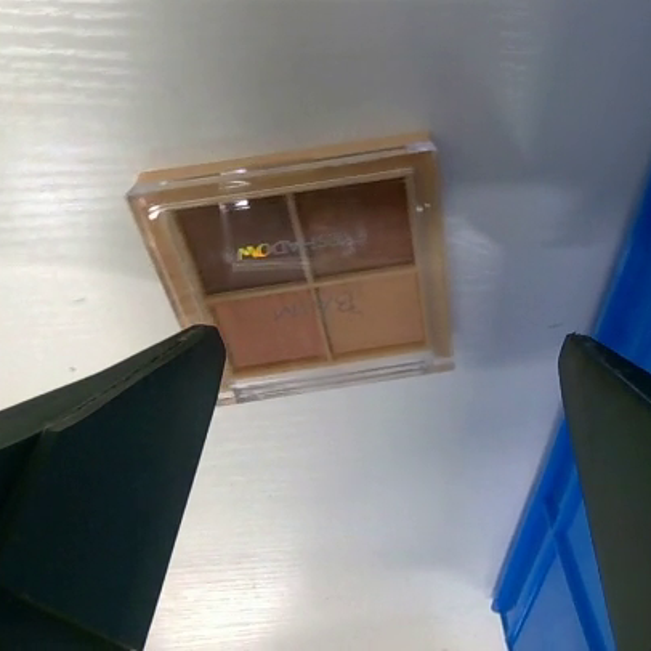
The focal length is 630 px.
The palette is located 3cm from the end effector's fingertips.
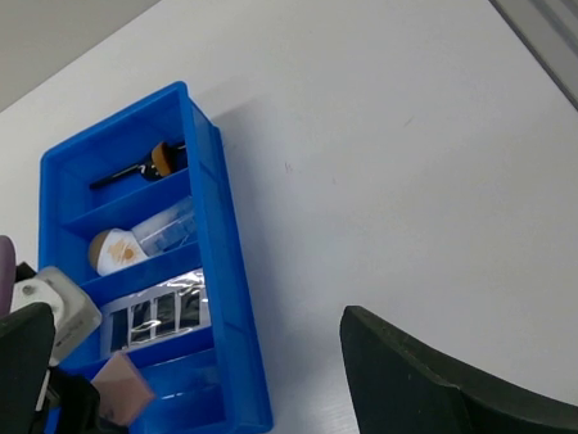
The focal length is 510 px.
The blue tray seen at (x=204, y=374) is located 34cm from the end effector's fingertips.
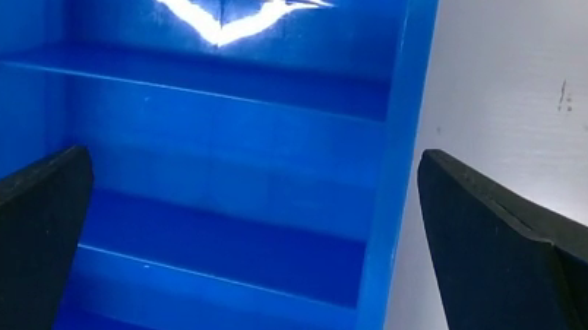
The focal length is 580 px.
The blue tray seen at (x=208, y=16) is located 15cm from the end effector's fingertips.
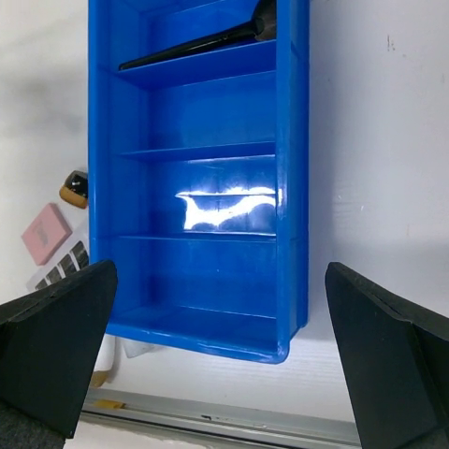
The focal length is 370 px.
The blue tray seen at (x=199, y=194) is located 25cm from the end effector's fingertips.
